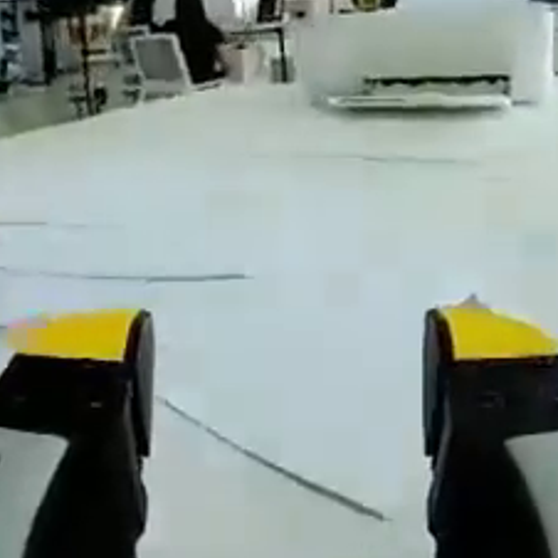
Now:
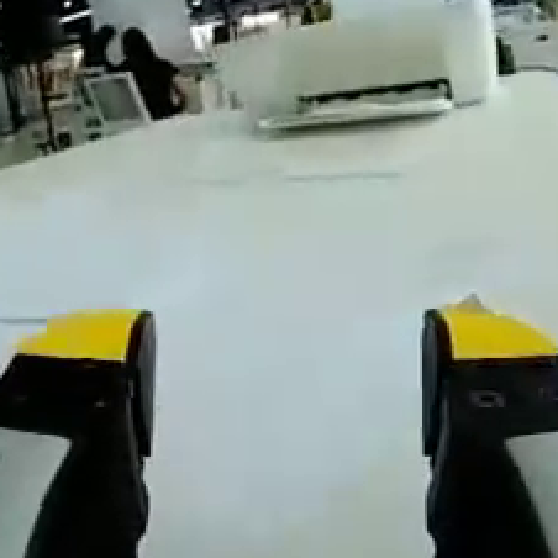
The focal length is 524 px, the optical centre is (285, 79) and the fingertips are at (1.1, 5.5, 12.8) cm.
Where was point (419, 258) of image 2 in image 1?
[463, 253]
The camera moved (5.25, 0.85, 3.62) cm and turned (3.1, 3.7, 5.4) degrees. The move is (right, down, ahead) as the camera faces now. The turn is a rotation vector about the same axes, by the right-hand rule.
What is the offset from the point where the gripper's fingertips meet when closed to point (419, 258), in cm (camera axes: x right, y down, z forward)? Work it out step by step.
Same point in image 1: (463, 253)
Lens distortion: too large to triangulate
Depth by eye ≈ 25.6 cm
Right of the camera ≈ 7.0 cm
Down from the camera ≈ 9.4 cm
From the fingertips = (right, down, depth) - fingertips = (7.0, 9.4, 25.6) - (1.1, 5.5, 12.8) = (5.9, 3.9, 12.8) cm
Between the fingers? no
